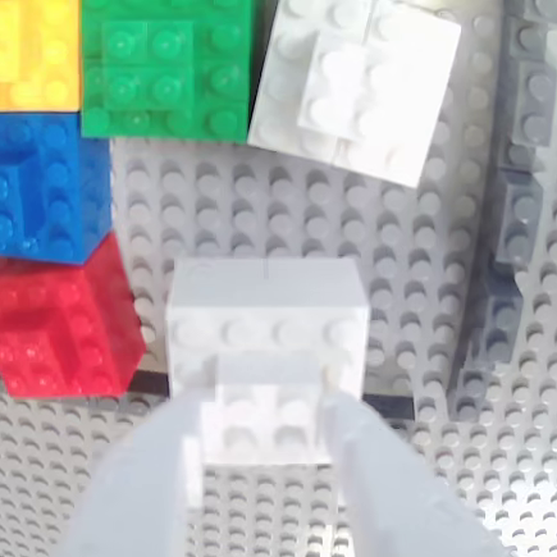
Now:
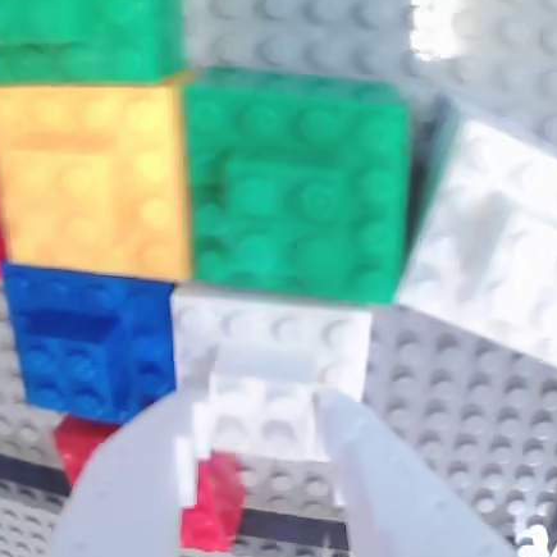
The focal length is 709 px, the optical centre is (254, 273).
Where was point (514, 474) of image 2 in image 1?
[399, 321]
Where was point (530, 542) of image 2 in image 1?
[431, 404]
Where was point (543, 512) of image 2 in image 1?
[437, 367]
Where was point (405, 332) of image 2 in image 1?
[276, 169]
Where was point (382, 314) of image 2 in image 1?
[254, 153]
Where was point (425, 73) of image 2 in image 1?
out of view
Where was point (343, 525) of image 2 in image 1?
hidden
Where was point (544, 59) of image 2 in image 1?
out of view
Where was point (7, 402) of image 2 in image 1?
out of view
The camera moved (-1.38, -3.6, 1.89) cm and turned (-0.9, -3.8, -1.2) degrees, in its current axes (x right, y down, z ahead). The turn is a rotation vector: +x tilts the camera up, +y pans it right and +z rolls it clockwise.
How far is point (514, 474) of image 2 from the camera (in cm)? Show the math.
In image 1: (399, 321)
Lens distortion: too large to triangulate
Estimated depth: about 14.3 cm
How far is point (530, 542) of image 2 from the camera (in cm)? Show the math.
In image 1: (431, 404)
Lens distortion: too large to triangulate
Estimated depth: about 15.2 cm
